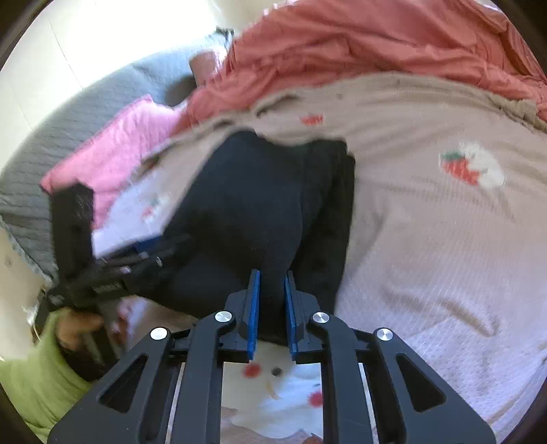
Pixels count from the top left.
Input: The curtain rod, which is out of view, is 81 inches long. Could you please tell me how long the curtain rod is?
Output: 81 inches.
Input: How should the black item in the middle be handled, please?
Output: Grip it gently, without pulling hard.
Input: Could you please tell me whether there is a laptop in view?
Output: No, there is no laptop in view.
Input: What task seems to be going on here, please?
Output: Handling or folding black fabric on a bed.
Input: I'd like the distance from the camera to the pink pillow at (113, 161).
Output: 64.5 cm
